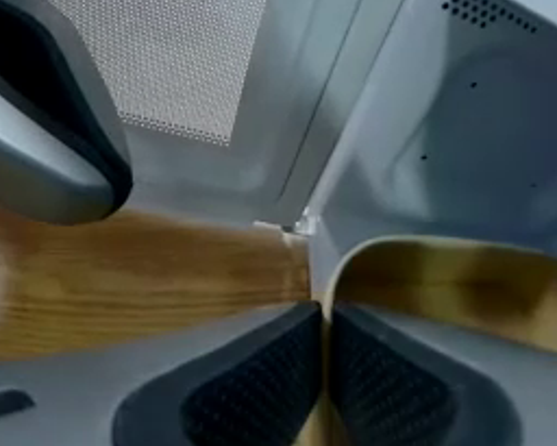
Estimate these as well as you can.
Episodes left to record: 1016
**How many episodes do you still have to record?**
1016 episodes

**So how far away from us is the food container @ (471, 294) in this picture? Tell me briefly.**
I'd say 15.3cm.

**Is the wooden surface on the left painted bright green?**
No, it's brown.

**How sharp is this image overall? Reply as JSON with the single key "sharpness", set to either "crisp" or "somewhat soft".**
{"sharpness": "somewhat soft"}

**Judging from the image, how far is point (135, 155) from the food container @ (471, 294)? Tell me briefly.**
Roughly 21.3cm.

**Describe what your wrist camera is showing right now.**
Your gripper is holding the rim of a yellowish container in front of an open microwave that sits on a brown wooden surface.

